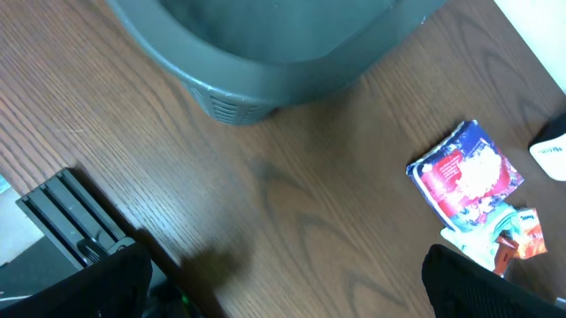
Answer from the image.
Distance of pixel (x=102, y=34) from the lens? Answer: about 14.9 inches
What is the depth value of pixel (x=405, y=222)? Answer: about 17.5 inches
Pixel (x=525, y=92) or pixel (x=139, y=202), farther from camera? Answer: pixel (x=525, y=92)
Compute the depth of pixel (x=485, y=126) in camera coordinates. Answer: about 19.9 inches
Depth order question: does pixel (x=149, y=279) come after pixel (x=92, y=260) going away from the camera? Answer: no
